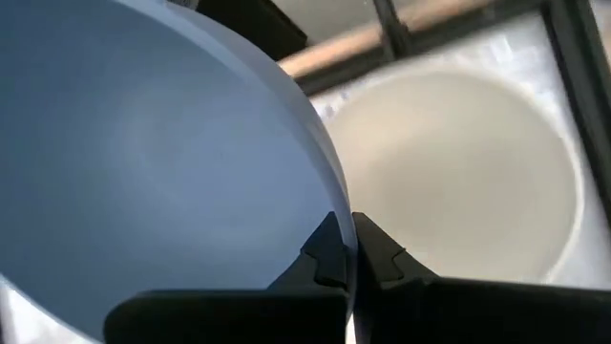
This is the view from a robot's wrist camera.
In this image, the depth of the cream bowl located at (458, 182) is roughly 24.0 cm.
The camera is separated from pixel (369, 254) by 7.4 cm.
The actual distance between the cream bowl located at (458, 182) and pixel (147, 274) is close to 21.7 cm.
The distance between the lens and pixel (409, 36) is 25.9 cm.
